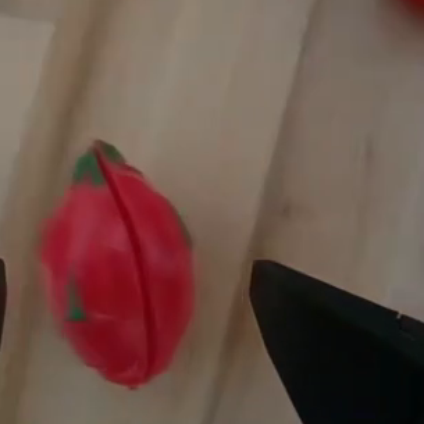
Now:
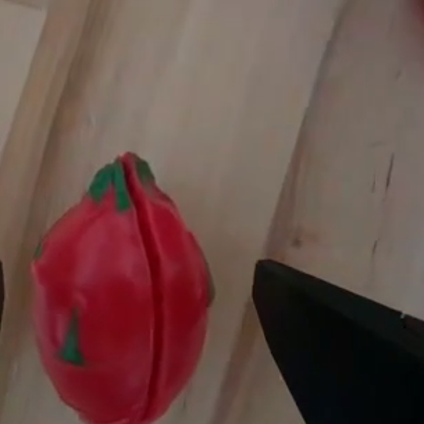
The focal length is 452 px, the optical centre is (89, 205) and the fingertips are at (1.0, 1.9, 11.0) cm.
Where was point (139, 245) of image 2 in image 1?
[117, 217]
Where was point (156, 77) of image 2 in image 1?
[149, 77]
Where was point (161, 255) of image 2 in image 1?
[136, 221]
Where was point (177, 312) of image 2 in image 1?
[162, 269]
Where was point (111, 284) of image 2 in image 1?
[103, 248]
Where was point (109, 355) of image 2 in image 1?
[107, 314]
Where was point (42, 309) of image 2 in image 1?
[49, 281]
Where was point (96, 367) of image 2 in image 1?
[98, 325]
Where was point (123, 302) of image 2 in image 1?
[110, 265]
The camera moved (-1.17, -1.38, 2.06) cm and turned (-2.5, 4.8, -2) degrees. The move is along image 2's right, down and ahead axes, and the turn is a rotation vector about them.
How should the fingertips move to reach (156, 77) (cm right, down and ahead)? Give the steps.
Same point in image 1: (149, 77)
Lens distortion: small
Without the rotation = (149, 77) rotated by (2.5, -4.8, 2) degrees = (116, 58)
Disparity in x = 116 - 156 = -40 px
Pixels from centre = 116 - 89 = 27 px
Depth = (focal length * move right - pixels from centre * move ahead) / disparity = (452 * (-1.17) - 27 * 2.06) / (-40) = (-528.84 - 55.62) / (-40) = -584.46 / (-40) = 14.6 cm
Right of the camera = (x - centre x) * depth / focal length = (156 - 89) * 14.6 / 452 = 2.2 cm
Down from the camera = (y - centre y) * depth / focal length = (77 - 205) * 14.6 / 452 = -4.1 cm
Offset = (right, down, depth) - fingertips = (2.2, -4.1, 14.6) - (1.0, 1.9, 11.0) = (1.2, -6.0, 3.6) cm
Is that point where the fingertips would close? no
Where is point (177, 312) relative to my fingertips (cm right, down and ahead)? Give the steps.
Same point in image 1: (162, 269)
Lens distortion: small
Without the rotation = (162, 269) rotated by (2.5, -4.8, 2) degrees = (121, 250)
Disparity in y = 250 - 312 = -62 px
Pixels from centre = 250 - 205 = 45 px
Depth = (focal length * move down - pixels from centre * move ahead) / disparity = (452 * (-1.38) - 45 * 2.06) / (-62) = (-623.76 - 92.7) / (-62) = -716.46 / (-62) = 11.6 cm
Right of the camera = (x - centre x) * depth / focal length = (177 - 89) * 11.6 / 452 = 2.3 cm
Down from the camera = (y - centre y) * depth / focal length = (312 - 205) * 11.6 / 452 = 2.7 cm
Offset = (right, down, depth) - fingertips = (2.3, 2.7, 11.6) - (1.0, 1.9, 11.0) = (1.3, 0.8, 0.6) cm
Is that point where the fingertips would close? maybe
